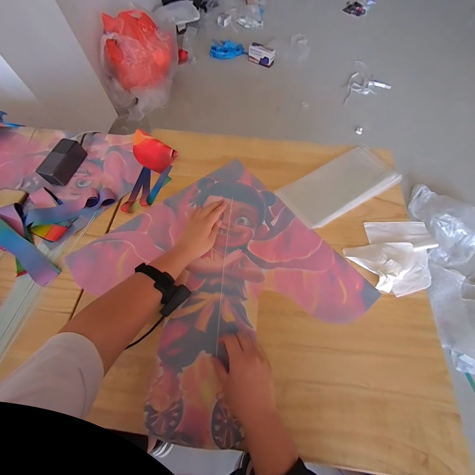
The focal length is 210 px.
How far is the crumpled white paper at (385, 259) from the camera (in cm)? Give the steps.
Opposite edges: (343, 248), (430, 248)
Actual span ≈ 21.3 cm
Apparent span = 430 − 343 = 87 px
Distance from the camera = focal length × actual span / apparent span = 210 × 21.3 / 87 = 51.4 cm
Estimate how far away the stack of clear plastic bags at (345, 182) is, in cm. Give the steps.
Opposite edges: (293, 211), (385, 162)
Actual span ≈ 29.5 cm
Apparent span = √((385 − 293)² + (211 − 162)²) = 104 px
Distance from the camera = focal length × actual span / apparent span = 210 × 29.5 / 104 = 59.6 cm
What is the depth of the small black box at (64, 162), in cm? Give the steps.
Opposite edges: (79, 143), (47, 181)
Actual span ≈ 14.6 cm
Apparent span = √((79 − 47)² + (181 − 143)²) = 50 px
Distance from the camera = focal length × actual span / apparent span = 210 × 14.6 / 50 = 61.3 cm
